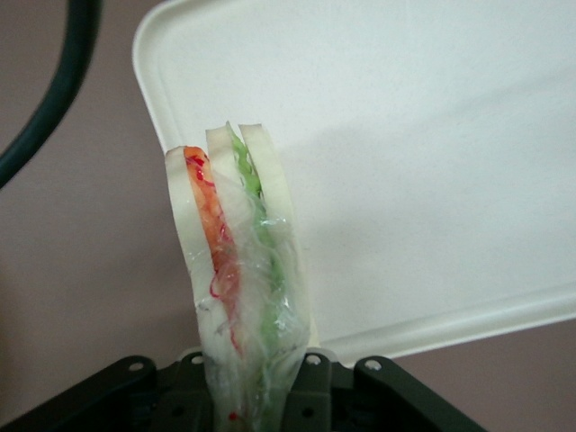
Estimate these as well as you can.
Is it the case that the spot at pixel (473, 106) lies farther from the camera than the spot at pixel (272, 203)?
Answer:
yep
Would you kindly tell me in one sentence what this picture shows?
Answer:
A black gripper holds a sandwich with red and green fillings in clear plastic wrap, next to a white tray on a brownish surface.
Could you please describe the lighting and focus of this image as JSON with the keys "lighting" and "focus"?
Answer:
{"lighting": "dim and soft", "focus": "slightly soft, but the main objects are clear"}
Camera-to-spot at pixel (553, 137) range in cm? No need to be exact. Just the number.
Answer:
22
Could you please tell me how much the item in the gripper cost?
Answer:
I'm sorry, but I can't tell its price from the photo.
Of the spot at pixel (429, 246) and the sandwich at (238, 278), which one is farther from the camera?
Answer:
spot at pixel (429, 246)
